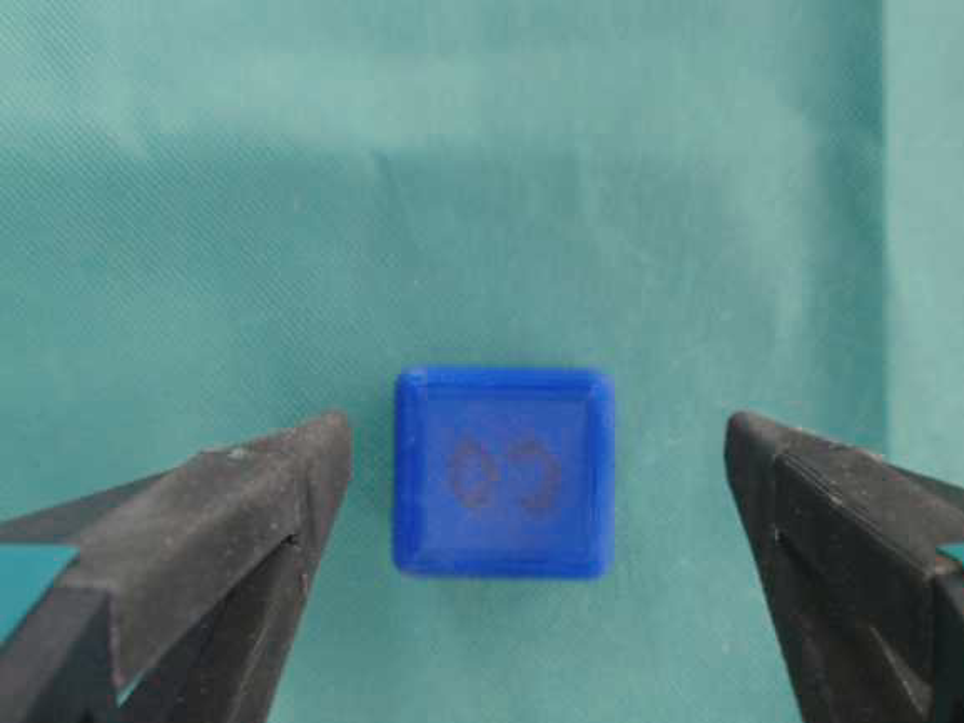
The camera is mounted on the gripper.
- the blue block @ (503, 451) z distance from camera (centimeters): 18
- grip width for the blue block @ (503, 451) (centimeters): 4
